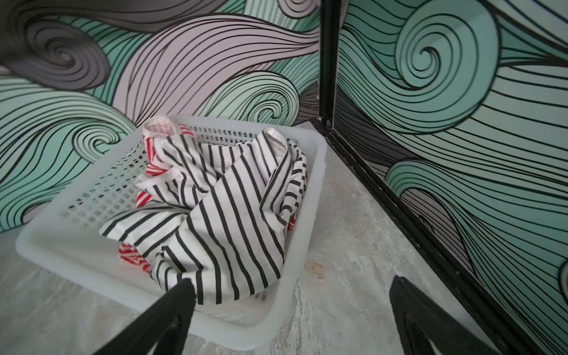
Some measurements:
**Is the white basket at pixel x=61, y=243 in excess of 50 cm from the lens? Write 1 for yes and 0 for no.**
0

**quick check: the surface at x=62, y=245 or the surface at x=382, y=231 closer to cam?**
the surface at x=62, y=245

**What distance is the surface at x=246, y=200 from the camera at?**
approximately 25.5 cm

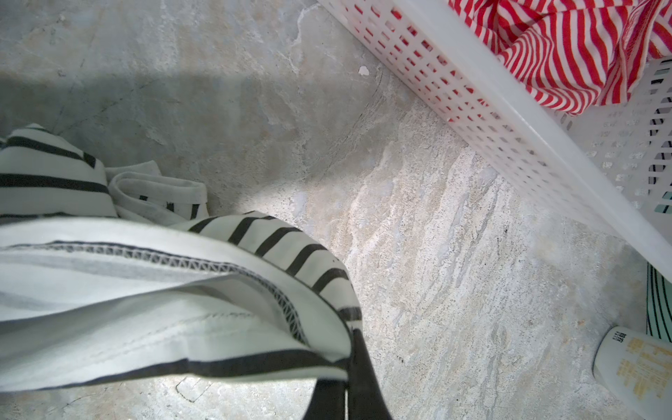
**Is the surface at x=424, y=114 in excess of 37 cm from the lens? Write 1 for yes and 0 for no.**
0

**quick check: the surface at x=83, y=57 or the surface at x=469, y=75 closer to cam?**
the surface at x=469, y=75

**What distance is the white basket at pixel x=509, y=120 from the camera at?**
approximately 10.5 cm

